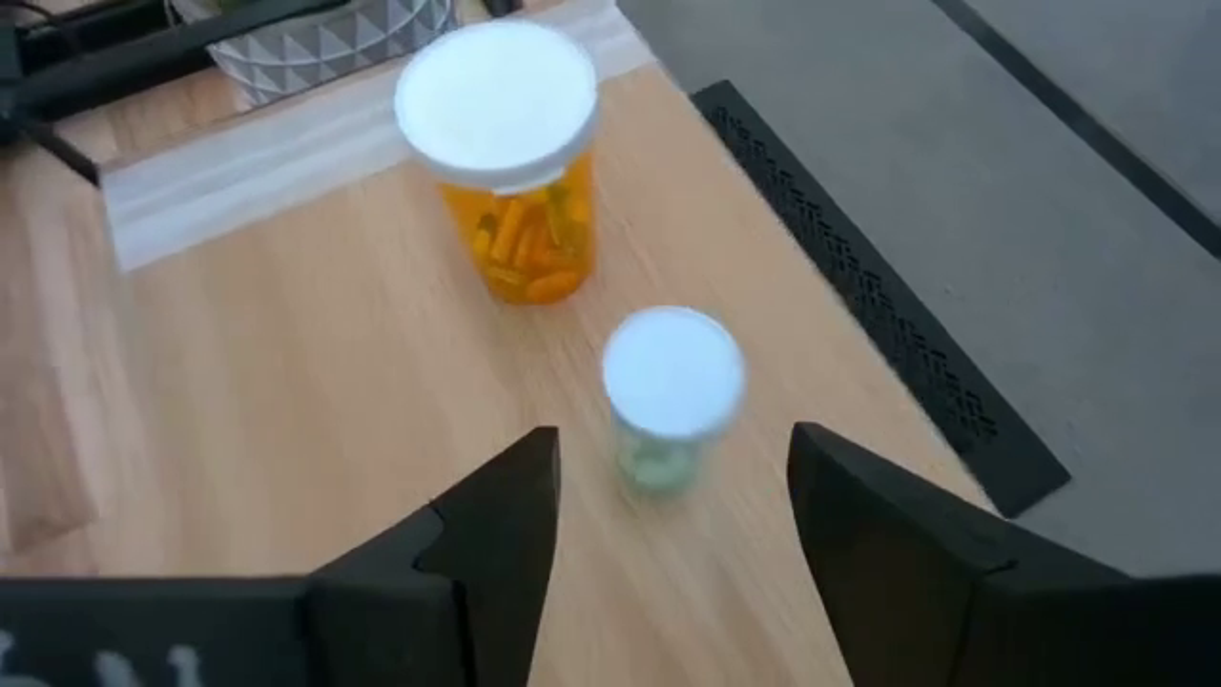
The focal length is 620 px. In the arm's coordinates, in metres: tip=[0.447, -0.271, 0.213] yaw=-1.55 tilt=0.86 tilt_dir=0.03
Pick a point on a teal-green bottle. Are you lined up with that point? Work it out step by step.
Teal-green bottle: pixel (666, 405)
Where the gripper would land if lowered vertically: (682, 449)
Gap right in the picture ≈ -0.002 m
Gap up in the picture ≈ 0.007 m
Picture right, in the arm's axes = (cos(yaw), sin(yaw)) = (cos(-1.55), sin(-1.55)) = (0.021, -1.000)
Picture up, in the arm's axes = (-sin(yaw), cos(yaw)) = (1.000, 0.021)
Move = gap right * picture right + gap up * picture up = -0.002 * (0.021, -1.000) + 0.007 * (1.000, 0.021) = (0.007, 0.002) m
Target = tip + move = (0.447, -0.271) + (0.007, 0.002) = (0.454, -0.269) m
Distance to move = sqrt(0.007^2 + 0.002^2) = 0.007 m
Lined up (within 0.02 m)? 0.007 < 0.02, so yes
